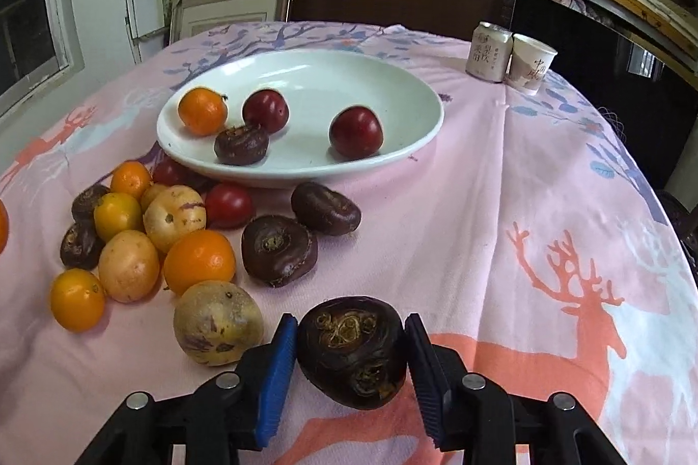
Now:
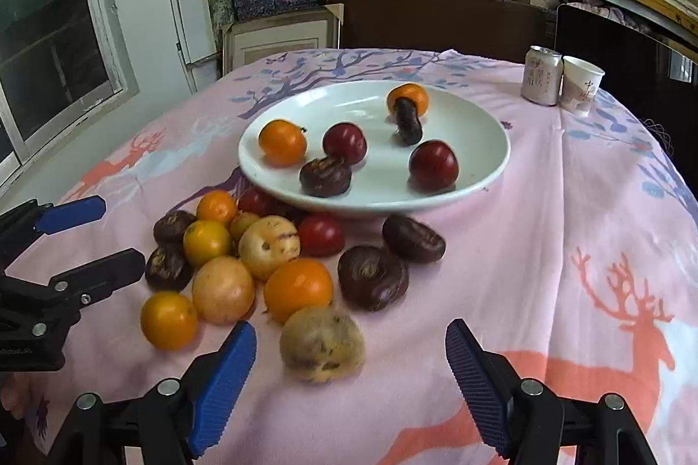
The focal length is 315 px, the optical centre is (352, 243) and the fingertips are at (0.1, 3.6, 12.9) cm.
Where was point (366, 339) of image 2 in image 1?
[267, 317]
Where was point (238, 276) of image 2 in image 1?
[141, 250]
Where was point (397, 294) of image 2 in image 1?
[303, 268]
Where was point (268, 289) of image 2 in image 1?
[166, 263]
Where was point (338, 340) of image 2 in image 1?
[229, 318]
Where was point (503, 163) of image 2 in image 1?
[434, 130]
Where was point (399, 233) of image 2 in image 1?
[307, 202]
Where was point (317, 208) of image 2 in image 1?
[227, 177]
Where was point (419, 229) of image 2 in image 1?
[331, 197]
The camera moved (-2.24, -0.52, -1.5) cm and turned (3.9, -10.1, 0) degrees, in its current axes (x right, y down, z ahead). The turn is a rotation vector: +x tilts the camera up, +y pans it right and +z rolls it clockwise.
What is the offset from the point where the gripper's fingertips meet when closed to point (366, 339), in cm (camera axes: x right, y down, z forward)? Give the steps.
Same point in image 1: (267, 317)
Lens distortion: too large to triangulate
Depth by eye ~ 16.9 cm
Right of the camera ~ 0.8 cm
Down from the camera ~ 5.4 cm
Offset = (right, down, depth) - fingertips = (0.8, 5.4, 16.9) - (0.1, 3.6, 12.9) = (0.7, 1.8, 4.0) cm
Between the fingers? no
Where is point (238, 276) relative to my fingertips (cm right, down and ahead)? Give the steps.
Same point in image 1: (141, 250)
Lens distortion: too large to triangulate
Depth by eye ~ 17.9 cm
Right of the camera ~ -6.8 cm
Down from the camera ~ 2.0 cm
Offset = (right, down, depth) - fingertips = (-6.8, 2.0, 17.9) - (0.1, 3.6, 12.9) = (-6.9, -1.6, 5.0) cm
Between the fingers? no
